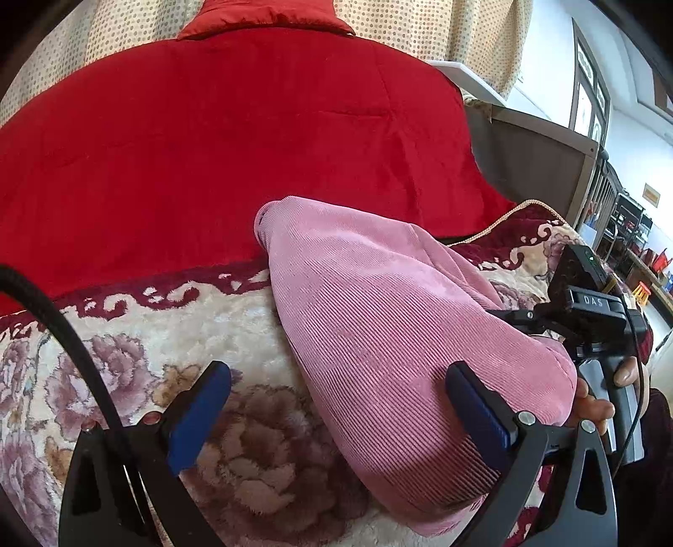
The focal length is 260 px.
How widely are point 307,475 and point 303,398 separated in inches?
2.46

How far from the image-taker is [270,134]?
37.7cm

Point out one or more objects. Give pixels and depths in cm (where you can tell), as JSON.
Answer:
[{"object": "pink garment", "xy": [378, 319]}, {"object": "floral blanket", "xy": [125, 336], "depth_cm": 21.3}]

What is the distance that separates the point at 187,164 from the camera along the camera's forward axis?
0.34 metres

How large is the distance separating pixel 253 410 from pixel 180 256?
0.910ft

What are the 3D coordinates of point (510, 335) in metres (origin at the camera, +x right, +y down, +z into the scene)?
(0.103, 0.028, 0.123)

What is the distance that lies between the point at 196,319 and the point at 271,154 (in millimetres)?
296

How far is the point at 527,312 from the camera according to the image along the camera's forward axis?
0.17 meters

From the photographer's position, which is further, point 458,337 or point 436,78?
point 436,78

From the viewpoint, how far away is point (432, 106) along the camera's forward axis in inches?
19.37

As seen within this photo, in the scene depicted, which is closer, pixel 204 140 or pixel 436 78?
pixel 204 140

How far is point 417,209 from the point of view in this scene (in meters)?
0.47

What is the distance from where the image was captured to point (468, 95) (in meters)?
0.71

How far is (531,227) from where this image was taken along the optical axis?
0.47 m

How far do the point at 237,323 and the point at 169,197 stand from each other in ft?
0.86

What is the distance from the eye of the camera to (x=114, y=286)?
274mm

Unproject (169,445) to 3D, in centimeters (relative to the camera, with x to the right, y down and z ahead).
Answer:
(-5.8, 5.5, 6.3)

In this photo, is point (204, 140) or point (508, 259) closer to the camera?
point (204, 140)
